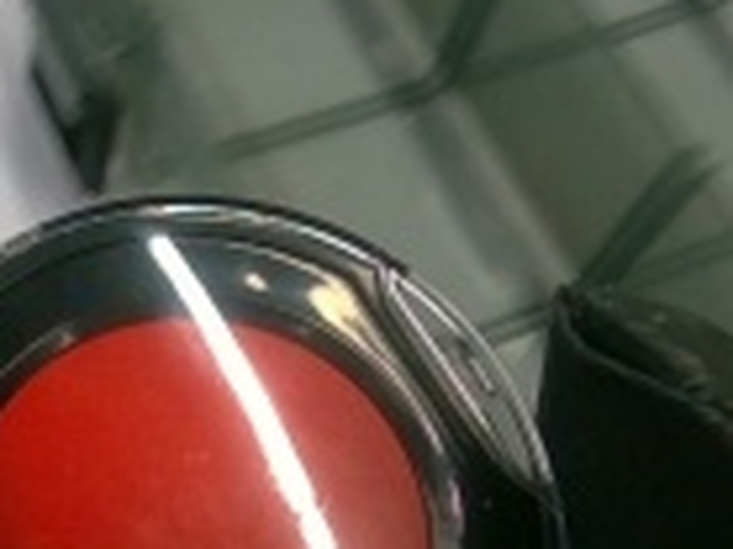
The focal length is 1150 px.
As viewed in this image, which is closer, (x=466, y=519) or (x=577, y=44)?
(x=466, y=519)

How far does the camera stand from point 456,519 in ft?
0.288

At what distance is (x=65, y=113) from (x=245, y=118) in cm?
3.9

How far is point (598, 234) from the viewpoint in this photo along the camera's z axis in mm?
198

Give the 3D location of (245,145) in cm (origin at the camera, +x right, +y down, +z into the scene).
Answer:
(-2.2, -2.3, 20.8)

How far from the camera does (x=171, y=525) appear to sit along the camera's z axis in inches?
3.30

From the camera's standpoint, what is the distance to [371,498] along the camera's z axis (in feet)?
0.286

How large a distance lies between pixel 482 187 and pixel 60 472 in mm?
141

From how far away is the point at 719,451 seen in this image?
0.083 meters

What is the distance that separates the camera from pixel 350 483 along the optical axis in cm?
8.7

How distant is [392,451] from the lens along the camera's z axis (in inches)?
3.50

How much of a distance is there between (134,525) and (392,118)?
0.474 feet

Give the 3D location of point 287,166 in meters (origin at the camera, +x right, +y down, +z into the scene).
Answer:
(-0.015, -0.019, 0.207)

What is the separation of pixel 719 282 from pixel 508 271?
0.036m

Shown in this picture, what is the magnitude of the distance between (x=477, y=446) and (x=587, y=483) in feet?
0.044

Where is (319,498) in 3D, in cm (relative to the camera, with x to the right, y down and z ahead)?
(-0.4, 1.7, 8.6)

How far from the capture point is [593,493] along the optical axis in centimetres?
9.8

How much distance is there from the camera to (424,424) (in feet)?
0.296

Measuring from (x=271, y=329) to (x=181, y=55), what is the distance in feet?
0.444
